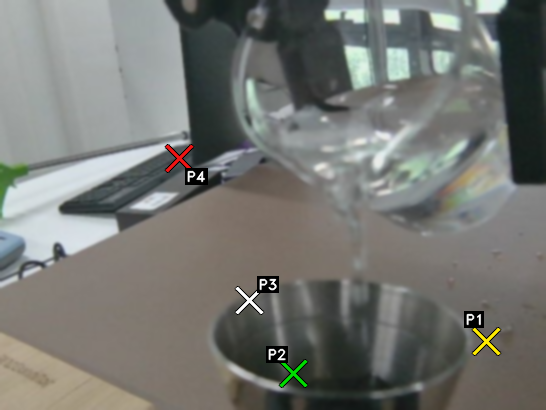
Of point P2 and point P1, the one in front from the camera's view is point P2.
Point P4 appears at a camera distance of 53 in.
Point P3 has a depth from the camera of 5 in.
